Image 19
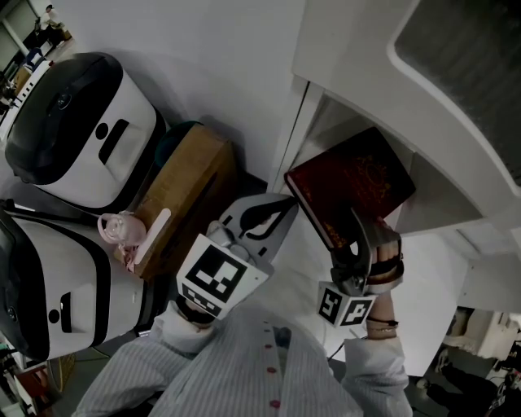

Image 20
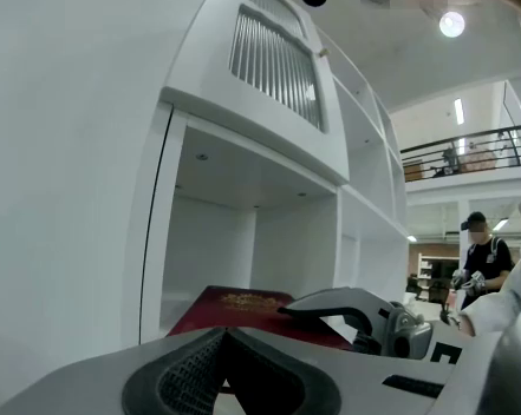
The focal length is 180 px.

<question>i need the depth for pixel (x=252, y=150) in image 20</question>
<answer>approx. 20.1 cm</answer>
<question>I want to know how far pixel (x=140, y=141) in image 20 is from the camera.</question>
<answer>approx. 12.6 cm</answer>
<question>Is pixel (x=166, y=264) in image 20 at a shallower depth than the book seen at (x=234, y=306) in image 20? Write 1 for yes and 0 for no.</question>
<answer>0</answer>
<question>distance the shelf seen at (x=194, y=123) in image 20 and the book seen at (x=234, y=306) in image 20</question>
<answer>approx. 20.7 cm</answer>
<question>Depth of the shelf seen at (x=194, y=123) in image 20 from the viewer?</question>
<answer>approx. 16.1 cm</answer>
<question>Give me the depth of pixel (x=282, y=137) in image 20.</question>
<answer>approx. 21.1 cm</answer>
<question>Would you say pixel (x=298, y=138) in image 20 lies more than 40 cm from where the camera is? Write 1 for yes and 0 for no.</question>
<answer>0</answer>
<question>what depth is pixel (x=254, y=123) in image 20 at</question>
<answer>approx. 18.8 cm</answer>
